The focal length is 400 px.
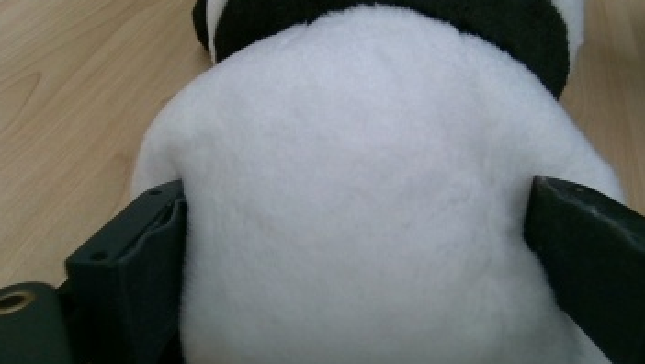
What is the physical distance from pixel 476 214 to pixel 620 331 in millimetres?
29

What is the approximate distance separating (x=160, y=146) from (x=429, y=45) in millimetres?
65

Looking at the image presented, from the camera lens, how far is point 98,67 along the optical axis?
0.674 feet

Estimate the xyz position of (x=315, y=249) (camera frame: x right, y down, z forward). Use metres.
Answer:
(-0.001, 0.012, 0.073)

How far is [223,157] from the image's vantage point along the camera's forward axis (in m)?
0.082

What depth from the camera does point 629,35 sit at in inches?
13.93

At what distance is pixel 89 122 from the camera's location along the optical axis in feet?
0.609

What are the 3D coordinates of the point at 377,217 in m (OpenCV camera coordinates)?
(0.010, 0.007, 0.074)

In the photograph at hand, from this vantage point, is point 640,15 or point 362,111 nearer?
point 362,111

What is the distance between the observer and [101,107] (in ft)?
0.628

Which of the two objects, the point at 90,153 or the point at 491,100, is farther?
the point at 90,153

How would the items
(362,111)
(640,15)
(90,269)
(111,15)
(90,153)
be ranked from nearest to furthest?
(90,269) < (362,111) < (90,153) < (111,15) < (640,15)

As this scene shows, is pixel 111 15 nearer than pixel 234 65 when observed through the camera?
No

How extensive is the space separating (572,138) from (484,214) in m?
0.032

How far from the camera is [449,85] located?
0.084 meters

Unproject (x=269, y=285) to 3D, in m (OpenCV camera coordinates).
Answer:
(-0.010, 0.019, 0.073)

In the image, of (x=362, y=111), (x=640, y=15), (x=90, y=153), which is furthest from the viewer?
(x=640, y=15)

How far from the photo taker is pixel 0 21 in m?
0.209

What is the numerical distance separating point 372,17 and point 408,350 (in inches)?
2.95

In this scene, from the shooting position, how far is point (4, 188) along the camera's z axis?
6.27 inches

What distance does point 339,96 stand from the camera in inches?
3.14

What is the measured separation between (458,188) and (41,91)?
200 millimetres
